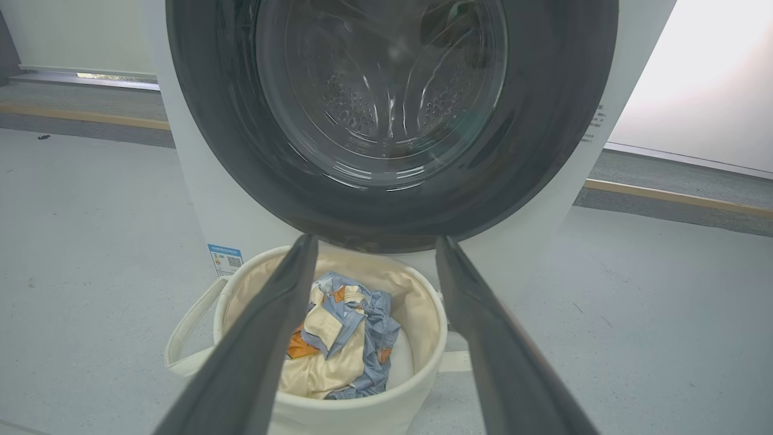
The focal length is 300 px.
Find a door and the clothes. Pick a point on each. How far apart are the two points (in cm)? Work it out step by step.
Door: at (544, 151), depth: about 33.4 cm
Clothes: at (343, 338), depth: about 37.5 cm
Difference in the image plane: about 32.2 cm
Depth difference = 37.5 - 33.4 = 4.1 cm
Distance = sqrt(difference in the image plane^2 + depth difference^2) = sqrt(32.2^2 + 4.1^2) = 32.5 cm
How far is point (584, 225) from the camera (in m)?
1.025
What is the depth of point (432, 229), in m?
0.418
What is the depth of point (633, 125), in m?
1.238
